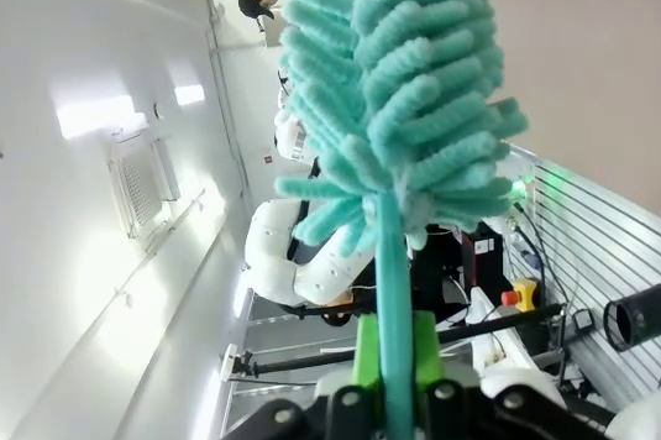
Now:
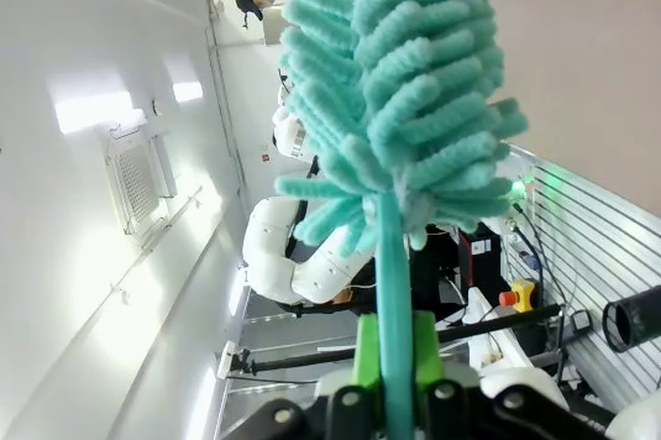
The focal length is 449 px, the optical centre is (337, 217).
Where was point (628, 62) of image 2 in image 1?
[624, 60]
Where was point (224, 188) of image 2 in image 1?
[227, 191]
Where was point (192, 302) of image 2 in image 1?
[196, 304]
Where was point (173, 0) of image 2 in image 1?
[173, 3]
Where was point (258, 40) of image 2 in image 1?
[259, 42]
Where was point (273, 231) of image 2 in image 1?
[275, 234]
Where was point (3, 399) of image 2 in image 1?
[8, 404]
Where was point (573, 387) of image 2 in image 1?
[576, 386]
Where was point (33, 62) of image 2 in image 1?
[34, 67]
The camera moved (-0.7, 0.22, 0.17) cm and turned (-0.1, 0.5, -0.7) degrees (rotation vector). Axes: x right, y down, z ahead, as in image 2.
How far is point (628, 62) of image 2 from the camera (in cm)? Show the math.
In image 1: (624, 60)
Lens distortion: too large to triangulate
Depth by eye ≈ 38.0 cm
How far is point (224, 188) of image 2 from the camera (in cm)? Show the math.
In image 1: (227, 191)
Lens distortion: small
Corrected for the turn = (227, 191) rotated by (0.1, -0.5, 0.7) degrees = (223, 189)
Parallax in x = 223 − 224 = -1 px, too small to triangulate
Depth by eye ≈ 539.1 cm
